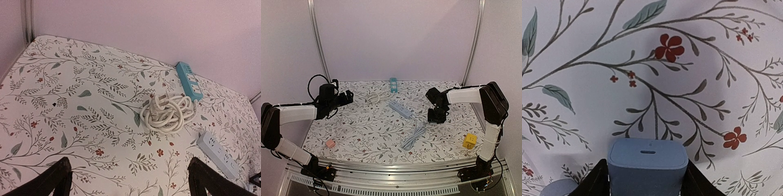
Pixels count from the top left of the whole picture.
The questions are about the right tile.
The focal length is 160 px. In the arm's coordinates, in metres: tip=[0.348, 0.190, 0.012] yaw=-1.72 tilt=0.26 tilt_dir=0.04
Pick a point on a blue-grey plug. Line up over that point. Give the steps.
Blue-grey plug: pixel (647, 152)
Spot straight below the gripper: (644, 166)
Gap right in the picture ≈ 0.003 m
Gap up in the picture ≈ 0.016 m
Picture right, in the arm's axes = (cos(yaw), sin(yaw)) = (cos(-1.72), sin(-1.72)) = (-0.149, -0.989)
Picture up, in the arm's axes = (-sin(yaw), cos(yaw)) = (0.989, -0.149)
Move = gap right × picture right + gap up × picture up = 0.003 × (-0.149, -0.989) + 0.016 × (0.989, -0.149) = (0.015, -0.005) m
Target = tip + move = (0.348, 0.190) + (0.015, -0.005) = (0.363, 0.185) m
Distance to move = √(0.015² + (-0.005)²) = 0.016 m
Lined up before the move (within 0.02 m)? 0.016 < 0.02, so yes
